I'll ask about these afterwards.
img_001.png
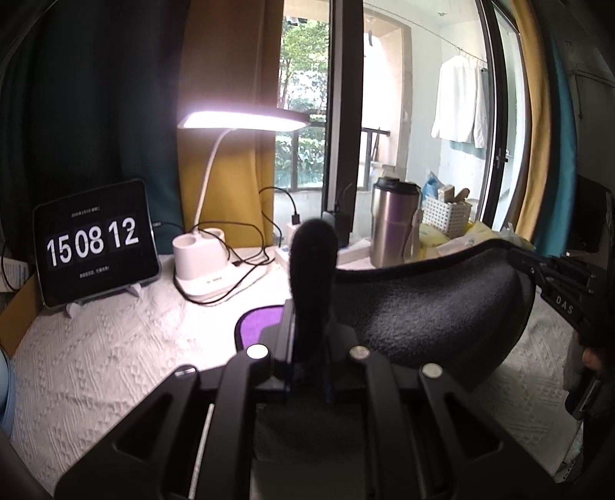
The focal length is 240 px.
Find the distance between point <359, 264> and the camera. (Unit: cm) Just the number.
44.6
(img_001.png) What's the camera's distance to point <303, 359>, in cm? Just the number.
9.1
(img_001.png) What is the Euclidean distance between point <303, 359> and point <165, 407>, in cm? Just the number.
5.9
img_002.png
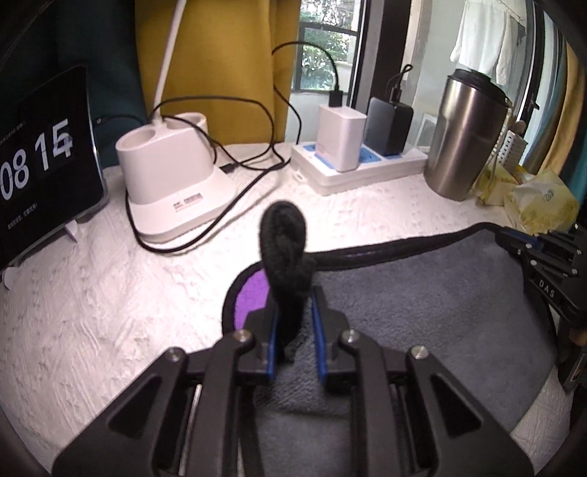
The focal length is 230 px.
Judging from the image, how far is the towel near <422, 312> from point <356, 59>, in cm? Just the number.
44.0
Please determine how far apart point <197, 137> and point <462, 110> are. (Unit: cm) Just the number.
27.8
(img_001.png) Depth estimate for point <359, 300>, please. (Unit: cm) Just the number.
14.0
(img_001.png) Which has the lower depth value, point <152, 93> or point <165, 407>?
point <165, 407>
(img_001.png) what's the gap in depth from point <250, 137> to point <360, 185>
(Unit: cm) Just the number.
197.4
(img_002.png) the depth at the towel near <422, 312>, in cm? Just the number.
12.2
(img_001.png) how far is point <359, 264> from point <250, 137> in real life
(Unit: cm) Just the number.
29.8
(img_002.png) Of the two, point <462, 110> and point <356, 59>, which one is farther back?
point <356, 59>
